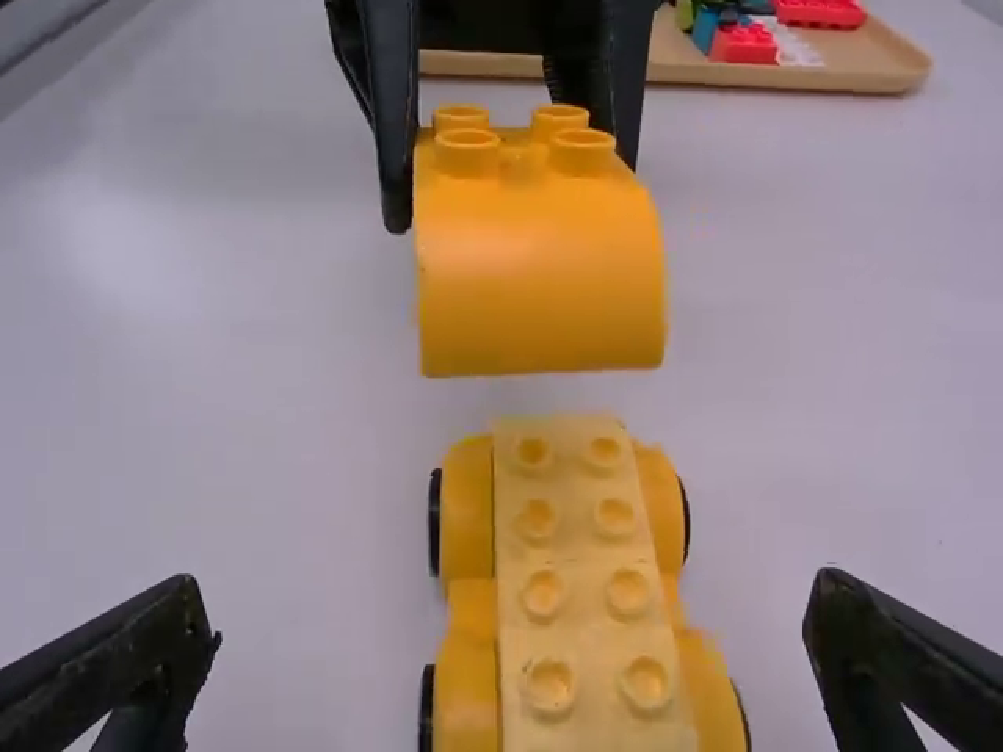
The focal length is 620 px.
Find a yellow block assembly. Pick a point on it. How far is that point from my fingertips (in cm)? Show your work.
Where the fingertips would meet: pixel (507, 608), depth: about 9.5 cm
Yellow block assembly: pixel (538, 235), depth: about 7.6 cm
Forward = object depth - fingertip depth = 7.6 - 9.5 = -1.9 cm
Right of the fingertips: about 0.4 cm
Down from the fingertips: about -5.3 cm
Total distance = sqrt(forward^2 + right^2 + down^2) = sqrt((-1.9)^2 + 0.4^2 + (-5.3)^2) = 5.6 cm
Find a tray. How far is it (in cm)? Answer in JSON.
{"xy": [879, 54], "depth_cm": 43.0}
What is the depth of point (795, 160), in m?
0.32
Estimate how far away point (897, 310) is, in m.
0.24
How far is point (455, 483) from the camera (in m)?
0.14
